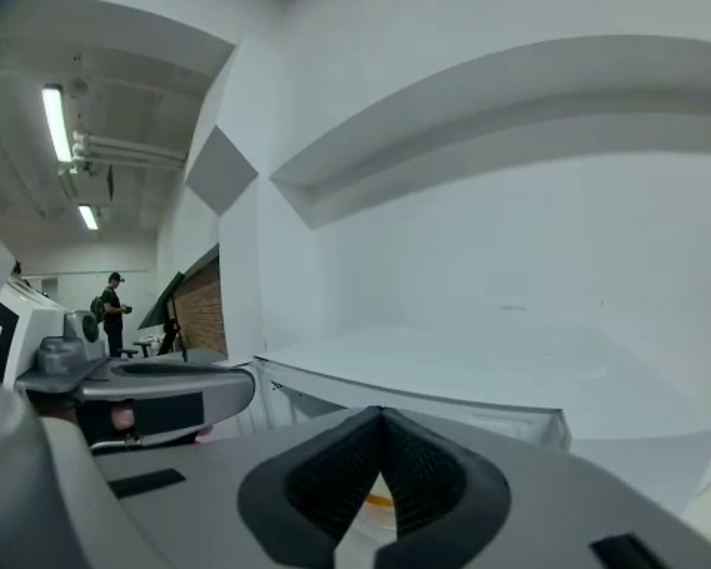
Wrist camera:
What distance is the spot at 403,486 from the camera at? 0.079 metres
If I'm looking through this camera, how far away is the spot at 236,394? 0.134 metres
the depth at the spot at 445,403? 0.137 metres
Which of the spot at 403,214 and the spot at 505,188 is at the greater distance from the camera? the spot at 403,214
How far from the camera would you say the spot at 231,403 is? 0.130 metres
How far is the spot at 403,486 located from the spot at 403,214? 0.543 metres
How far is the spot at 492,190 from where the picture was taken? 0.396 metres
